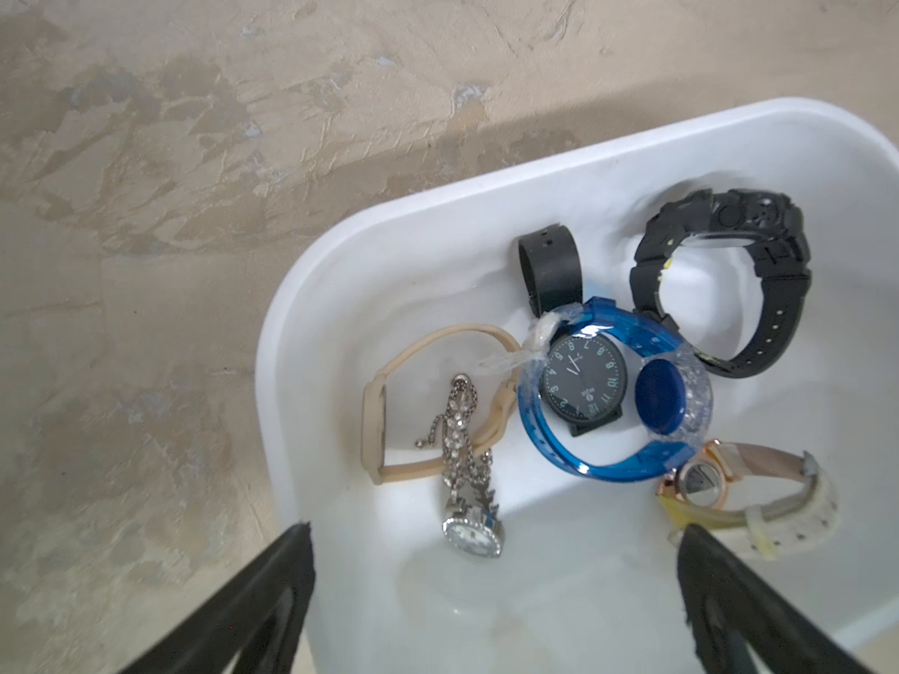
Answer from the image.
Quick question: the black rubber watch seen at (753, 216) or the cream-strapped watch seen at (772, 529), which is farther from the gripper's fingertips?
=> the black rubber watch
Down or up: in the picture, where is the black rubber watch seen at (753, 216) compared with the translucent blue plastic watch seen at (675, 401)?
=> up
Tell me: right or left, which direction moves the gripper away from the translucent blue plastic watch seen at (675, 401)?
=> left
